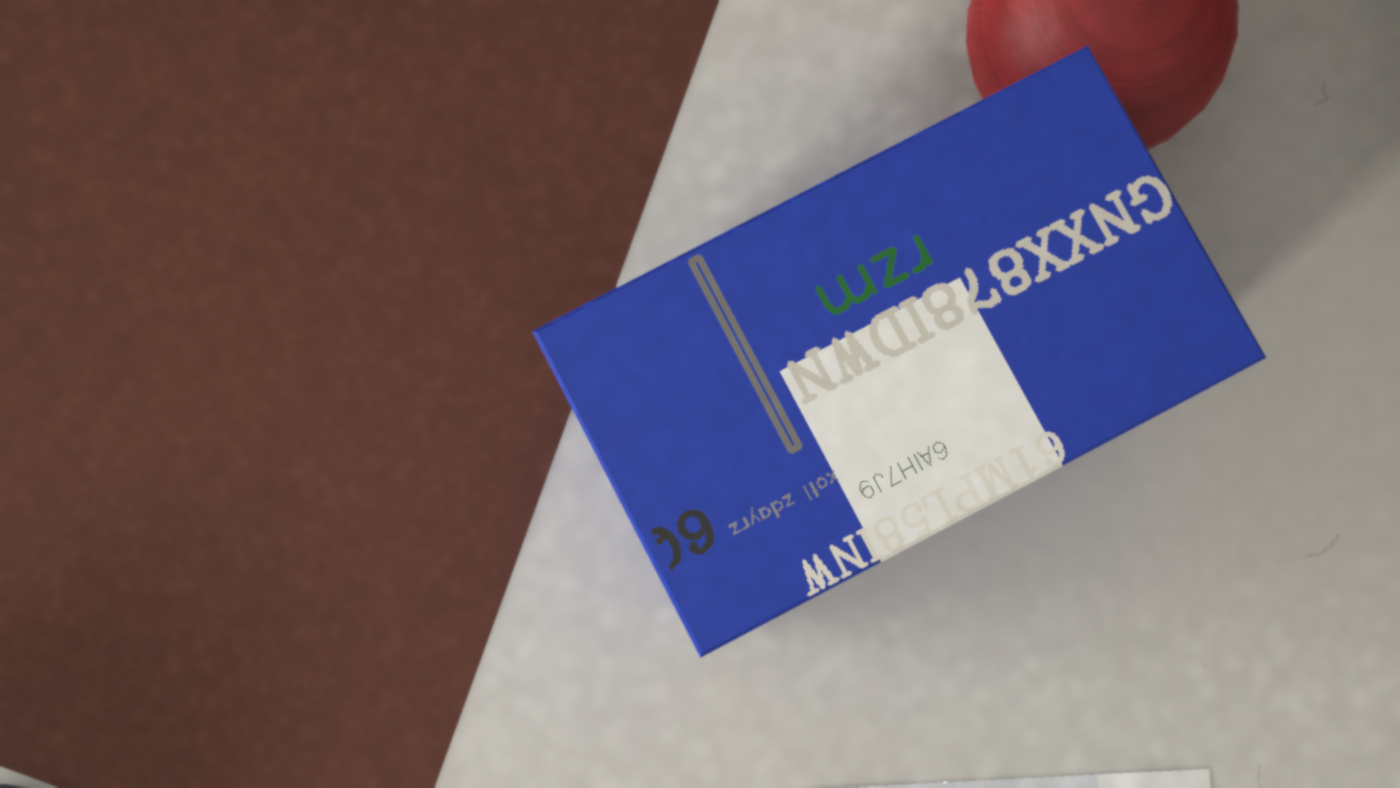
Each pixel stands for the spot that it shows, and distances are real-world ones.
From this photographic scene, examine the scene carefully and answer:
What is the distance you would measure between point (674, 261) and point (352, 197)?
0.415 feet

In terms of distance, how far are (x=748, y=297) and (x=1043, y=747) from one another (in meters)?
0.151

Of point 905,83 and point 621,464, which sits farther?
point 905,83

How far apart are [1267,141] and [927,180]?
139mm

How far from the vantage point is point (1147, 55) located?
298 millimetres

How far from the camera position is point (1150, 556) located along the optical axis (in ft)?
1.118

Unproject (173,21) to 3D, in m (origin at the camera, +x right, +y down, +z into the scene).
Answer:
(-0.139, -0.098, 0.356)

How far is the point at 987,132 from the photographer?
26.3 cm

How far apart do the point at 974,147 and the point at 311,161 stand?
0.586 feet

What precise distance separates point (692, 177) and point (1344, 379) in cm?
17.5

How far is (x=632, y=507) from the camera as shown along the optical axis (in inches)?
10.08

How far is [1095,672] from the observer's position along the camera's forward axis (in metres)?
0.338

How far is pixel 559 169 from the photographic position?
351mm

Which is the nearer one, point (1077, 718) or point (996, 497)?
point (996, 497)

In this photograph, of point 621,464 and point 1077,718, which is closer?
point 621,464

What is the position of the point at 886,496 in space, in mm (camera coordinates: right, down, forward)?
(35, 19, 256)

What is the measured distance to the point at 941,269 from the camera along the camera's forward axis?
26.1 centimetres

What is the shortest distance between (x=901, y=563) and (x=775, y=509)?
0.311 feet

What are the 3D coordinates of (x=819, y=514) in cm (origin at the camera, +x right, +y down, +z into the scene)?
(2.3, 2.3, 25.6)

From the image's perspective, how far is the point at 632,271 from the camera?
349 millimetres

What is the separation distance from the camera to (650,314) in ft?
0.852
